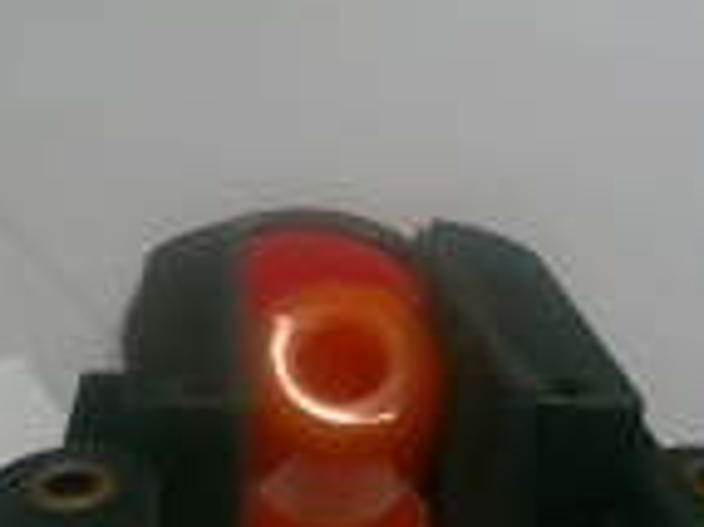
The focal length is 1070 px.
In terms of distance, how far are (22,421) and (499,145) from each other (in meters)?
0.140

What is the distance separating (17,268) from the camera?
0.249m

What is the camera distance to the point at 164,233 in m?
0.258

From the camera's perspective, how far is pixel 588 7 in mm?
335

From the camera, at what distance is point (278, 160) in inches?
11.01

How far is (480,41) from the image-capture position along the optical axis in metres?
0.320

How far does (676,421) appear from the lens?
0.212 metres

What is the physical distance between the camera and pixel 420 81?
306mm

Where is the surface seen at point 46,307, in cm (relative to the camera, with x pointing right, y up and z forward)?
(-7.0, -1.0, 23.9)

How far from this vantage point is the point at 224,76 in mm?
311

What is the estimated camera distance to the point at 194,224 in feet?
0.857

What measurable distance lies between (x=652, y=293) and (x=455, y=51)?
0.360 feet

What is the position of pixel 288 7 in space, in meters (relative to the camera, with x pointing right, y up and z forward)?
(-0.021, 0.081, 0.340)

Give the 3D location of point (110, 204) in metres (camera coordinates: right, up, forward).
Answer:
(-0.062, 0.015, 0.267)
